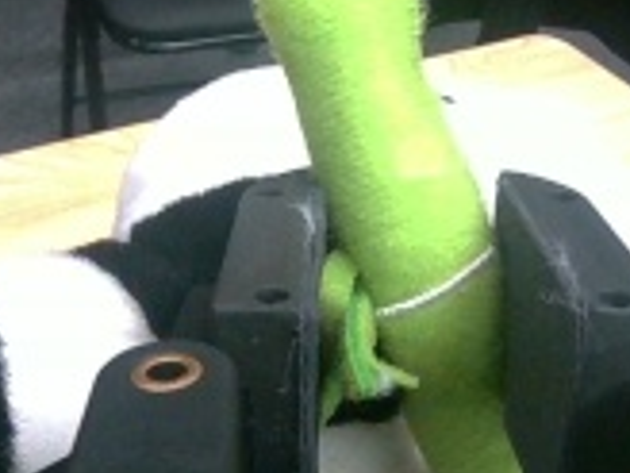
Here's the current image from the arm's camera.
pixel (132, 136) camera depth: 0.497 metres
pixel (512, 244) camera range: 0.094 metres
pixel (13, 140) z distance from camera: 1.472 metres
deeper of pixel (409, 182) and pixel (474, 24): Pixel (474, 24)
distance pixel (462, 355) to pixel (13, 140): 1.492 metres
camera depth of pixel (447, 436): 0.099 metres
